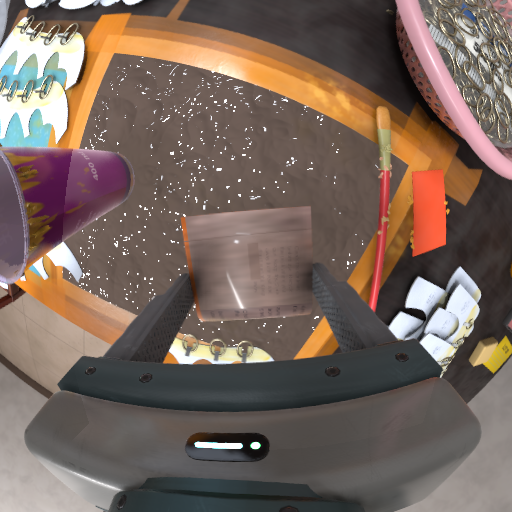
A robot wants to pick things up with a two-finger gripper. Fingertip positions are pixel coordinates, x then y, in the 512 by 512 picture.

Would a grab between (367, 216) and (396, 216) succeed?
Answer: Yes

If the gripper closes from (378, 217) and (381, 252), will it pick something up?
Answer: No

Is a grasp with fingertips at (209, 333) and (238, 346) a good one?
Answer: No

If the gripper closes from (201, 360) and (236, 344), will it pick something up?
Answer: Yes

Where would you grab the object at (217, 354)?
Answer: [[208, 342], [228, 360]]

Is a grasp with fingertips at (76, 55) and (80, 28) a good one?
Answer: No

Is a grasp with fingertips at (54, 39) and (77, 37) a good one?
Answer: Yes

